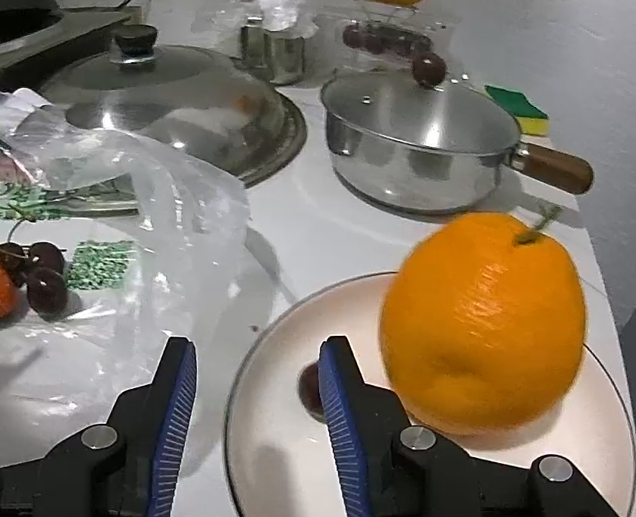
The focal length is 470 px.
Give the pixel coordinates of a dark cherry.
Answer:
(311, 387)

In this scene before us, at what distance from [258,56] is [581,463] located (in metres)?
0.522

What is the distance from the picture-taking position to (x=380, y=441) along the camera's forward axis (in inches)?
3.37

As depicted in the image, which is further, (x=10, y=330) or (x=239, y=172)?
(x=239, y=172)

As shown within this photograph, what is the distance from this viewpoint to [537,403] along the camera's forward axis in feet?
0.535

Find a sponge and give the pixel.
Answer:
(518, 107)

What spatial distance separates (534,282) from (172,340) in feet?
0.415

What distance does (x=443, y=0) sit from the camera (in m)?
0.529

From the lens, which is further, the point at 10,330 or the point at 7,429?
the point at 10,330

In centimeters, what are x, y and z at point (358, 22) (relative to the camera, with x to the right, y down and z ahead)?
(4.9, -25.2, 45.7)

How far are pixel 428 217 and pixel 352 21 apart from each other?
249 millimetres

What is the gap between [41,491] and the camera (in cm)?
5.9

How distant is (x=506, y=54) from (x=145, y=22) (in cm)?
55.0

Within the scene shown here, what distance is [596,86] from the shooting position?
53.2cm

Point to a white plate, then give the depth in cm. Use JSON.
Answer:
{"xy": [590, 459], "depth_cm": 18.1}

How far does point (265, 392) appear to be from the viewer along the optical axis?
0.199 meters

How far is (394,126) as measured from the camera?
1.172ft

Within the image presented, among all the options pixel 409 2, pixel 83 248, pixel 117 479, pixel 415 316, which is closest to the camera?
pixel 117 479

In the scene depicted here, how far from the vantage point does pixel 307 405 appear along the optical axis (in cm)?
20.6

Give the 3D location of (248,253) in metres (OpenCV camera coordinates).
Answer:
(-0.045, -0.003, 0.303)
